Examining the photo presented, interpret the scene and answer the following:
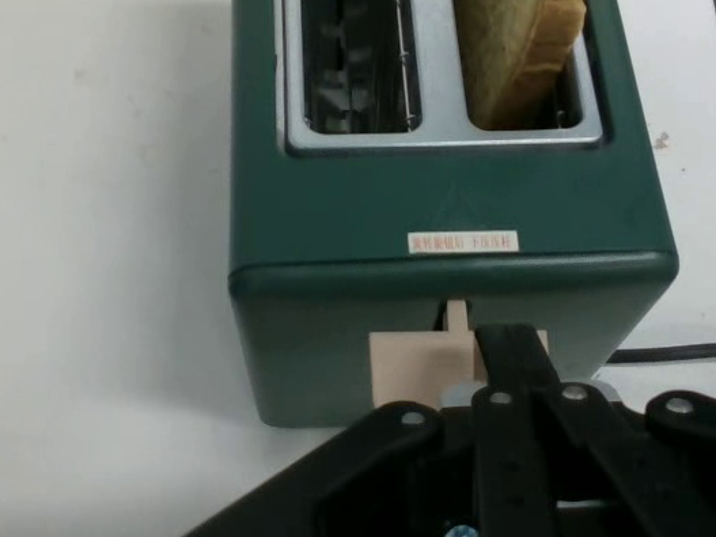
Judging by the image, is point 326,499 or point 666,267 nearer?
point 326,499

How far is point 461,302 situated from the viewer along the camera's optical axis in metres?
0.22

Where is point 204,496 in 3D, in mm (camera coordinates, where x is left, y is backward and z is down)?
(64, -346, 96)

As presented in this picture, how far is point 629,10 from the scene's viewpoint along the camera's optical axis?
462 millimetres

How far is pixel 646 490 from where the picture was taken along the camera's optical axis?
110 mm

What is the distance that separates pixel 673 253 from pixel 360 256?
0.09m

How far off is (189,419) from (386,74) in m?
0.17

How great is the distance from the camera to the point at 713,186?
16.37 inches

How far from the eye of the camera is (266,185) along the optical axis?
225 mm

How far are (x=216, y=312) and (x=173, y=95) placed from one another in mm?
124

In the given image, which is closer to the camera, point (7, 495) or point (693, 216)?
point (7, 495)

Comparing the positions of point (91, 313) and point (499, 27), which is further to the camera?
point (91, 313)

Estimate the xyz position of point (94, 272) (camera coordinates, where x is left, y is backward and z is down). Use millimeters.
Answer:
(122, -386, 2)

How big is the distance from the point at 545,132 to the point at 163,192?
22.6 cm

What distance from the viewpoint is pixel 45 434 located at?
354 millimetres

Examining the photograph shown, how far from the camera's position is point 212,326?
0.38 m

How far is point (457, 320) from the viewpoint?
0.733 feet

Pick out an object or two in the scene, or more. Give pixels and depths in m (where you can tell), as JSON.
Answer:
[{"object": "bread", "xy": [527, 19], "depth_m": 0.245}, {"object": "lever", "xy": [406, 365]}]
